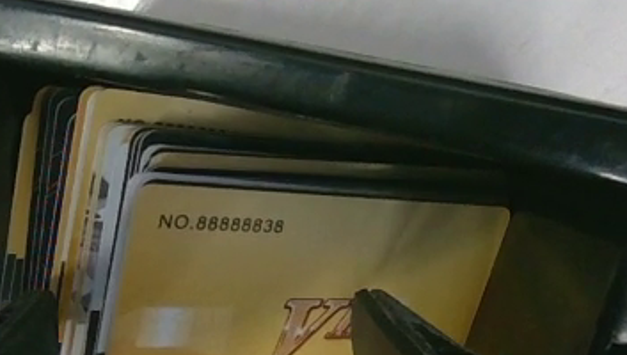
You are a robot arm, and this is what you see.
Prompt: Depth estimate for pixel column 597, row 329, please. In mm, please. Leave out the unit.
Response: 126

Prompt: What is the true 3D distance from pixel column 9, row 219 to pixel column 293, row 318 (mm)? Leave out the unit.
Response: 58

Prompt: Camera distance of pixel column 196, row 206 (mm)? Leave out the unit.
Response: 131

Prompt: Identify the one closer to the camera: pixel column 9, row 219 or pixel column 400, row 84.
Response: pixel column 400, row 84

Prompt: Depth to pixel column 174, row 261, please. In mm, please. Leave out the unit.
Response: 133

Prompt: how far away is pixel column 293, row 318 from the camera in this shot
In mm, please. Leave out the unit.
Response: 151

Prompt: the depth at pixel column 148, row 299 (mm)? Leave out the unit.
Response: 133

